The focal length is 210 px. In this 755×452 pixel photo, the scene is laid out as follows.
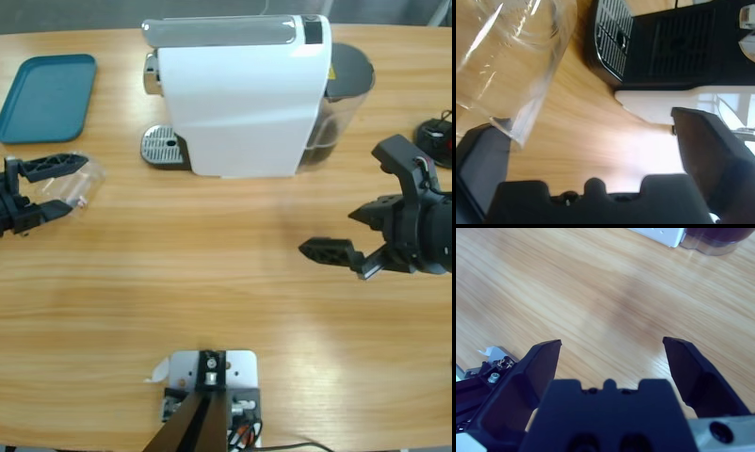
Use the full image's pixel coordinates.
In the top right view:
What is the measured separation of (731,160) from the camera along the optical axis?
0.245 ft

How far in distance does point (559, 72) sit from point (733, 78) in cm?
16.2

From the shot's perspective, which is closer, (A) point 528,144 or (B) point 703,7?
(A) point 528,144

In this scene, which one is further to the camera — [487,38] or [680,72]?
[680,72]

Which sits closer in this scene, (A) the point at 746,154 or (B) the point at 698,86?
(A) the point at 746,154

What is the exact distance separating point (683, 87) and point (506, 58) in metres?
0.176

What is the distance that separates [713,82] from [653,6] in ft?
0.756

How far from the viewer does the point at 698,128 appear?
9.5 centimetres

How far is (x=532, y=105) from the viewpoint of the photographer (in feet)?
0.547

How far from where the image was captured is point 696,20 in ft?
0.775

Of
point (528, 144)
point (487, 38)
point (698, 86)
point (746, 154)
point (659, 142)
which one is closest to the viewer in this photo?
point (746, 154)

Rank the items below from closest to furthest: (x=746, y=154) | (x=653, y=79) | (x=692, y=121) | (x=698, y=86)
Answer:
(x=746, y=154), (x=692, y=121), (x=698, y=86), (x=653, y=79)

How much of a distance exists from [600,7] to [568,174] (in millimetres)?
166

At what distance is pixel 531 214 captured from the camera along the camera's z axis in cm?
4.7

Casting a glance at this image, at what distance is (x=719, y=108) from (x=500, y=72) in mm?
250

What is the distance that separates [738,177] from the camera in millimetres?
75

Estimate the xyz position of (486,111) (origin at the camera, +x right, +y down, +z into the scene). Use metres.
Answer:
(-0.078, 0.000, 0.134)

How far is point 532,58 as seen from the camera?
0.537 feet

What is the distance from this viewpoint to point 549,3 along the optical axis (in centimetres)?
17.5

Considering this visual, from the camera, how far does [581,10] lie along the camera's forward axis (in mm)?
212

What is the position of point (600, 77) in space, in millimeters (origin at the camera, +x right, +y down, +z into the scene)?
(-6, -40, 249)

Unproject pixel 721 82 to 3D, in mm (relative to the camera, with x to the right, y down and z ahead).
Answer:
(111, -28, 215)
